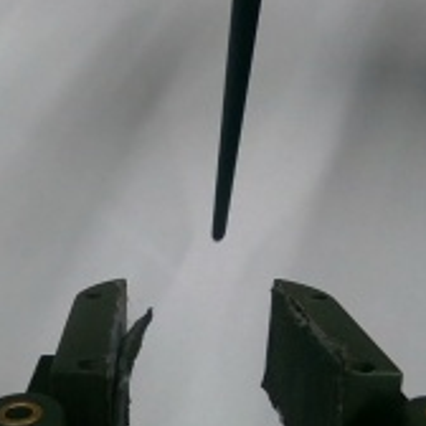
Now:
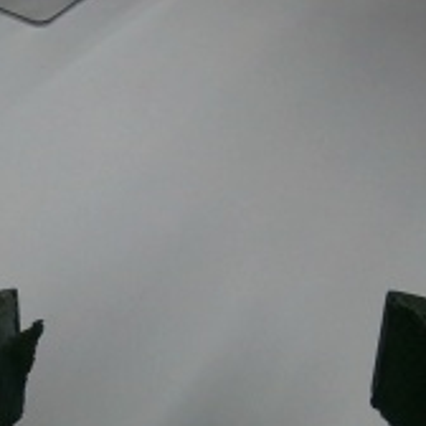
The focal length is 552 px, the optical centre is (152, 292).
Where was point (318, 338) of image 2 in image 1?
out of view
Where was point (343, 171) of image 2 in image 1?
[197, 268]
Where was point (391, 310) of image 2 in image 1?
on the gripper
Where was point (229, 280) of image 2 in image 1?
out of view
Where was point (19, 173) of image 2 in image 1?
out of view
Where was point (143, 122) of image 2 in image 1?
out of view
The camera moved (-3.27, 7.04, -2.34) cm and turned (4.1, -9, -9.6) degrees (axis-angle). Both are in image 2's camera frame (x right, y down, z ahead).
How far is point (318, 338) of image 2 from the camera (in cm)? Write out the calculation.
In image 1: out of view, so can't triangulate
Depth by eye ≈ 20.9 cm
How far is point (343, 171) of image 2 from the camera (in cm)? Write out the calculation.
In image 1: (197, 268)
Lens distortion: small
With the camera's turn undone = (197, 268) rotated by (-4.1, 9, 9.6) degrees = (286, 323)
Disparity in y = 323 − 171 = 152 px
Pixels from centre = 323 − 292 = 31 px
Depth = (focal length × move down − pixels from centre × move ahead) ÷ disparity = (552 × 7.04 − 31 × (-2.34)) ÷ 152 = (3886.08 − (-72.54)) ÷ 152 = 3958.62 ÷ 152 = 26.0 cm
